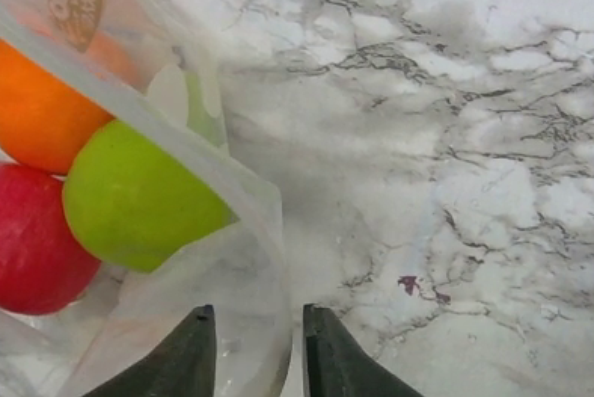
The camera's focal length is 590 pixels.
To put a marker next to the orange fruit at x=38, y=120 on the side nearest the green fruit at x=136, y=204, should it go on the right or left of the orange fruit at x=38, y=120 in the photo? right
From the camera's angle, does the red fruit at x=12, y=255 head right if it's pushed away from the green fruit at x=136, y=204? no
A stop to keep the orange fruit at x=38, y=120 from being dragged toward the gripper should go on which side of the orange fruit at x=38, y=120, right or left, in the camera's view? right
